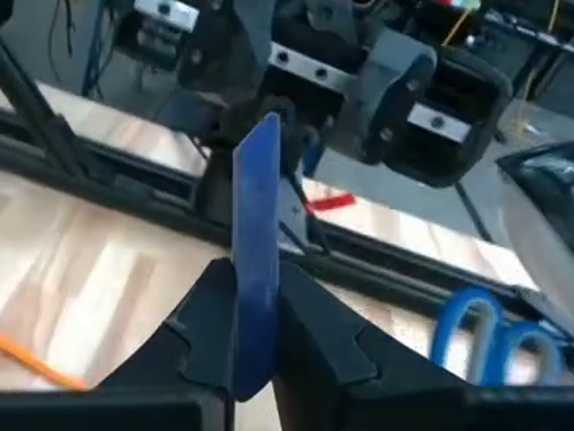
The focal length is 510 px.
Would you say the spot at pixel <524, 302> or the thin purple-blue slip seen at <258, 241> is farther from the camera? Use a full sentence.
For the spot at pixel <524, 302> versus the thin purple-blue slip seen at <258, 241>, the deeper object is the spot at pixel <524, 302>.
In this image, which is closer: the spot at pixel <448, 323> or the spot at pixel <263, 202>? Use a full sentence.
Depth-wise, of the spot at pixel <448, 323> and the spot at pixel <263, 202>, the nearer is the spot at pixel <263, 202>.
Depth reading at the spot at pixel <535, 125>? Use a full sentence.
Seen from the camera, the spot at pixel <535, 125> lies at a depth of 452.3 centimeters.
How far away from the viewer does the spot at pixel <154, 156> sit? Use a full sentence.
The distance from the camera to the spot at pixel <154, 156> comes out to 53.8 centimeters.
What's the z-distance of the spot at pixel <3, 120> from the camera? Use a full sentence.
The camera sees the spot at pixel <3, 120> at a depth of 45.1 centimeters.
